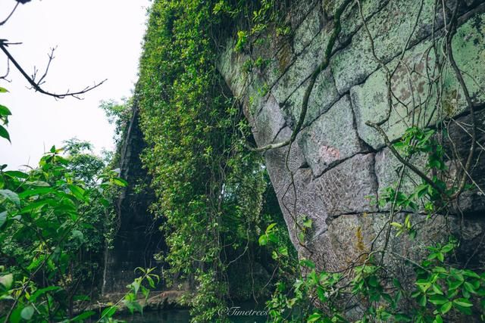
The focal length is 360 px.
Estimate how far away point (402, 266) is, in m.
2.438
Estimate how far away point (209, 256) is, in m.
4.737
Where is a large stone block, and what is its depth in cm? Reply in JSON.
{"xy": [302, 66], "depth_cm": 333.4}
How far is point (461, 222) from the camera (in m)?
2.196
